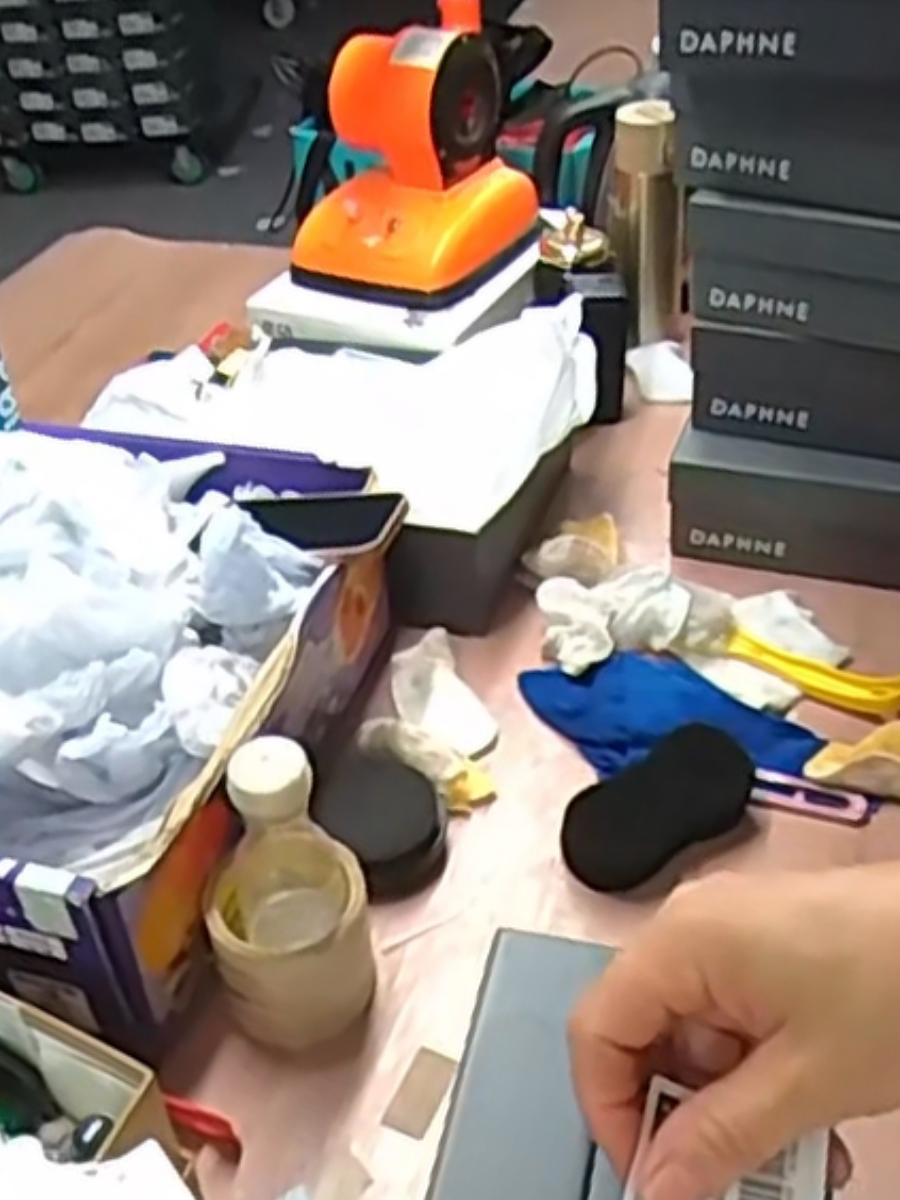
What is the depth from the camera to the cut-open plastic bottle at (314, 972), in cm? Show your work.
Edges: (289, 824), (289, 1052)
Real span across the view ≈ 12.7 cm
Span in pixels = 1052 - 824 = 228 px
Focal length ≈ 1310 px
Depth = focal length * real span / span in pixels = 1310 * 12.7 / 228 = 73.0 cm
